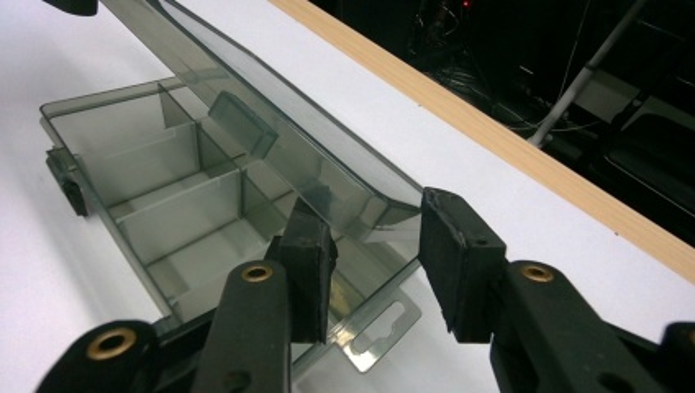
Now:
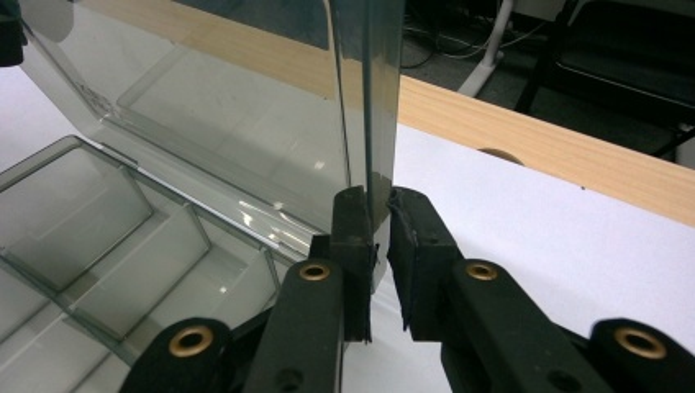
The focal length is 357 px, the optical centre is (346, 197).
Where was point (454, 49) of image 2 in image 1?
[507, 120]
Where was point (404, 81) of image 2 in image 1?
[478, 114]
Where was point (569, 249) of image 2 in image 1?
[594, 271]
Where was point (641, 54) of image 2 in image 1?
[685, 172]
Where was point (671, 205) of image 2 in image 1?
[685, 278]
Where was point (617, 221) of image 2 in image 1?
[638, 265]
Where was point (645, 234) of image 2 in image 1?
[659, 282]
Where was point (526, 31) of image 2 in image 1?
[580, 125]
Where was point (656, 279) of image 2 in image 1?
[660, 314]
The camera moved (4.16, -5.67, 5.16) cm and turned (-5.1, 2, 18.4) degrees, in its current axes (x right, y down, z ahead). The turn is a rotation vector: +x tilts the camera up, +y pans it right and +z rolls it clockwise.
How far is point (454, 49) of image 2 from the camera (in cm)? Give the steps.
Same point in image 1: (507, 120)
Lens distortion: small
With the camera's turn undone = (507, 120) rotated by (5.1, -2, -18.4) degrees = (459, 42)
Shift in y = 42 - 49 = -7 px, too small to triangulate
Estimated depth ~ 159.5 cm
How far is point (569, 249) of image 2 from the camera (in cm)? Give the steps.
Same point in image 1: (594, 271)
Lens distortion: small
With the camera's turn undone = (594, 271) rotated by (5.1, -2, -18.4) degrees = (580, 160)
Shift in y = 160 - 249 = -89 px
Pixels from centre = 160 - 197 = -37 px
Depth = (focal length * move down - pixels from centre * move ahead) / shift = (357 * (-5.67) - (-37) * 5.16) / (-89) = (-2024.19 - (-190.92)) / (-89) = -1833.27 / (-89) = 20.6 cm
